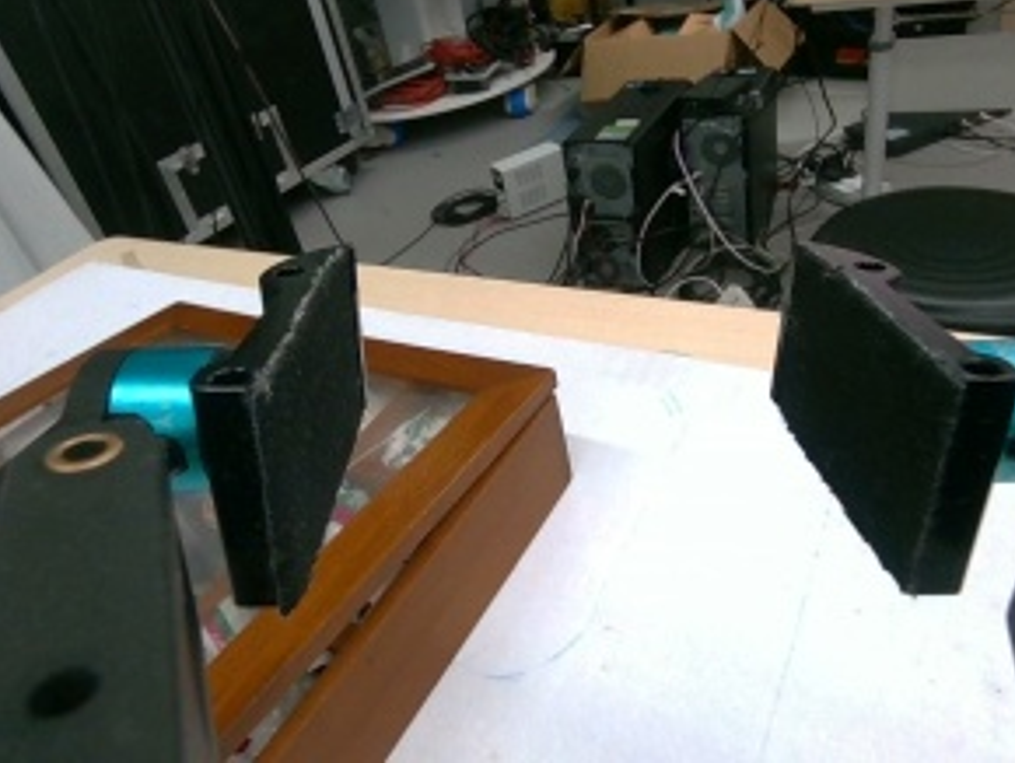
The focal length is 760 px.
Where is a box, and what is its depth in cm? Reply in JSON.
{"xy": [652, 43], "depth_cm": 243.2}
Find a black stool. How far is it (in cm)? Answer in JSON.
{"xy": [1009, 267], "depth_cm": 80.2}
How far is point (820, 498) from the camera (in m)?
0.316
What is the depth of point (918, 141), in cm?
203.4
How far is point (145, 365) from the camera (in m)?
0.086
